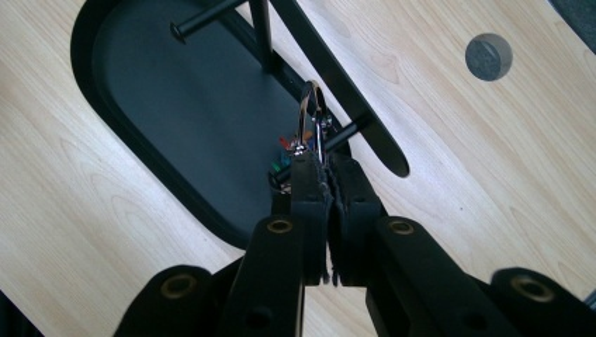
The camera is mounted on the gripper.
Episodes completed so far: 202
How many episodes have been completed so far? 202 episodes
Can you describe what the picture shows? A black robotic gripper reaches over a light wood-grain surface towards a black stand with a rounded tray base and pegs, with a shiny metal item and small colourful pieces near its fingertips.
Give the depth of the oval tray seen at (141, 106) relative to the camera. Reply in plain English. As far as I can tell, the oval tray seen at (141, 106) is 297 millimetres from the camera.
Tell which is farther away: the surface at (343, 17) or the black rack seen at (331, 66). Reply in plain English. Looking at the surface at (343, 17) and the black rack seen at (331, 66), the one further back is the surface at (343, 17).
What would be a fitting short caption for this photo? Robot gripper over a black stand
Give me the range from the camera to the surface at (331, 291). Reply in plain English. The surface at (331, 291) has a depth from the camera of 304 millimetres.
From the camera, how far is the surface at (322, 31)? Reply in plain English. In this image, the depth of the surface at (322, 31) is roughly 306 millimetres.
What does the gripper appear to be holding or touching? A shiny metal ring or clip
